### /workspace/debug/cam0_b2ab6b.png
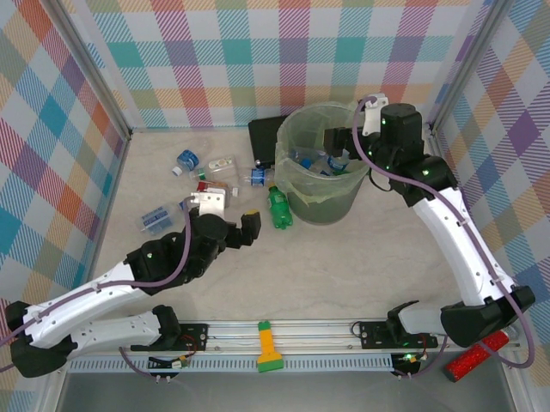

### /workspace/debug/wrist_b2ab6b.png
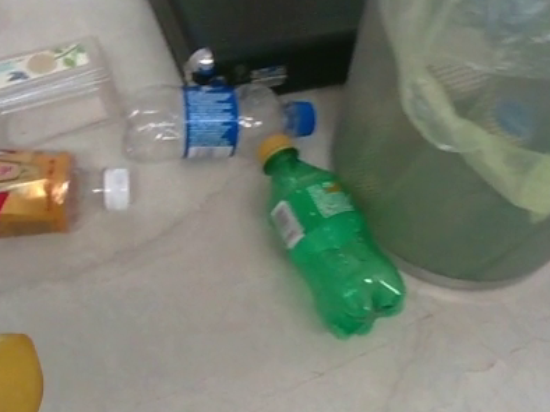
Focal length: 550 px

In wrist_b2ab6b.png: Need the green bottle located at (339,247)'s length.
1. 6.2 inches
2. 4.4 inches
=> 1.
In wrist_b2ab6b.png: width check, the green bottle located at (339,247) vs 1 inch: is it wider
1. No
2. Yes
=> 2.
